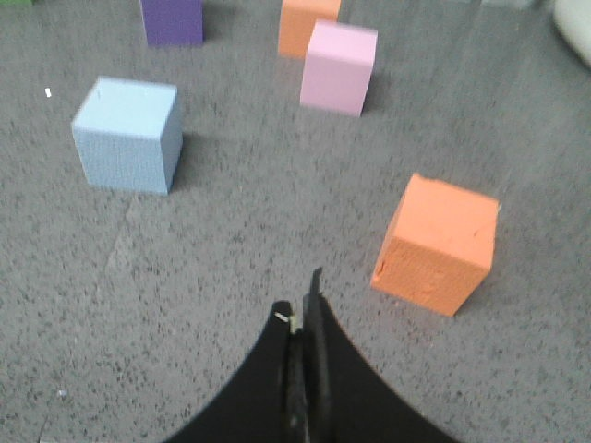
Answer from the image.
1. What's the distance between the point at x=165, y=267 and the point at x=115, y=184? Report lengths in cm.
8.5 centimetres
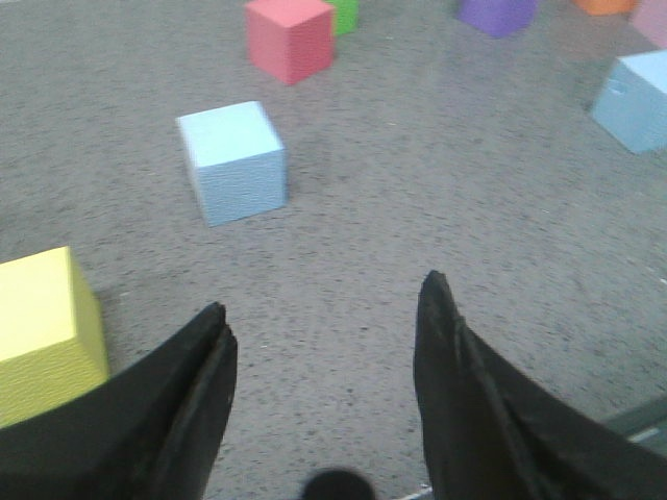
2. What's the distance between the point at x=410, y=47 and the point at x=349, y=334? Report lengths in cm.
36.4 centimetres
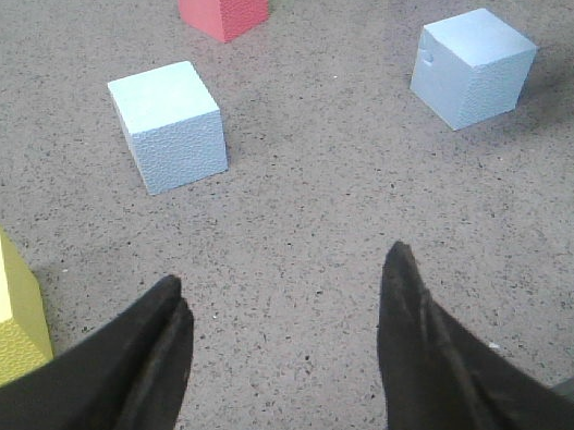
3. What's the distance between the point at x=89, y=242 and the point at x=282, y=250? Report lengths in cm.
12.6 centimetres
